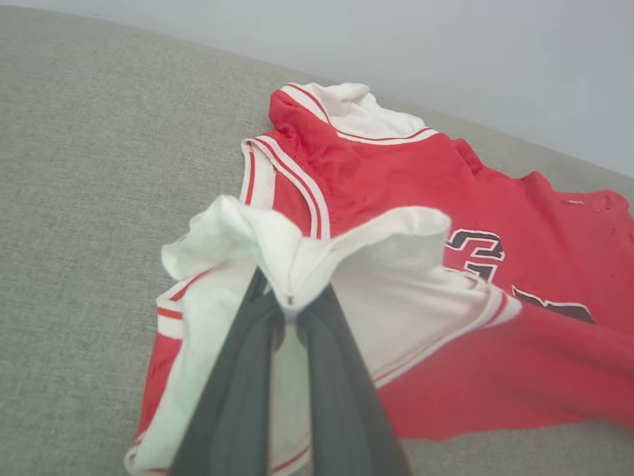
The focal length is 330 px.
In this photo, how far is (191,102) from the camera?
0.897 feet

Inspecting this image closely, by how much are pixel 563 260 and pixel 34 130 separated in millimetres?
427

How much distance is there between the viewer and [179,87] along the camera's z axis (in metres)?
0.281

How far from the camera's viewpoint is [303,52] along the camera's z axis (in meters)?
0.529

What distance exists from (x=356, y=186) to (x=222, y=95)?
0.512ft

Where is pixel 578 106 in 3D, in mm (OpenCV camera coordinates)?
(489, -247, 597)

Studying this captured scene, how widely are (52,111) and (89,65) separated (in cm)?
7.4

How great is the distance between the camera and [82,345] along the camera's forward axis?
0.492 ft

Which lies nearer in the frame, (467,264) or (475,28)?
(467,264)

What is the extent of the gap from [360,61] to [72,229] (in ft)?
1.685

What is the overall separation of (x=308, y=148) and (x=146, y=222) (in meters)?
0.130

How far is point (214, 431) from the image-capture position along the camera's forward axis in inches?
2.11

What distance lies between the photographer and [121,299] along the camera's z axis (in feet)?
0.545

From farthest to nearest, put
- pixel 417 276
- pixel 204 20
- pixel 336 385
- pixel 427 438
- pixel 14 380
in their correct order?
pixel 204 20
pixel 427 438
pixel 14 380
pixel 417 276
pixel 336 385

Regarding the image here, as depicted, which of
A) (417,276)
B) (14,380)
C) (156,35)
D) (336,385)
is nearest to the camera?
(336,385)

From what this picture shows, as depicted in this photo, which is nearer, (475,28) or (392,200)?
(392,200)

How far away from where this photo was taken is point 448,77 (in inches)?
22.07

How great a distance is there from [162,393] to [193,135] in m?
0.184

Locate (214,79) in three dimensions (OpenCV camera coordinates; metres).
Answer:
(-0.100, -0.155, 0.306)

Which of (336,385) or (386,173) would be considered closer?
(336,385)

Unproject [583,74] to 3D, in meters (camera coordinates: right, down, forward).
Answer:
(0.465, -0.285, 0.551)

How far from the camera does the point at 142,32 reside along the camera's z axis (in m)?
0.335

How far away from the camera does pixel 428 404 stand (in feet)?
0.612
